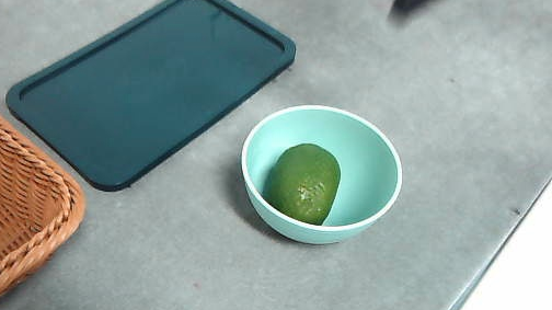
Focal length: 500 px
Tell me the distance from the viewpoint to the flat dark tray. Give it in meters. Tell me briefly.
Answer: Looks like 0.493 m.
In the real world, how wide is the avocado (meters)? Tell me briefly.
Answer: The avocado: about 0.052 m.
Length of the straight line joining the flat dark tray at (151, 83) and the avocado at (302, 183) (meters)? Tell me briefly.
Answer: About 0.203 m apart.
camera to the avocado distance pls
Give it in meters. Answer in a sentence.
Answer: The avocado sits about 0.377 m away.
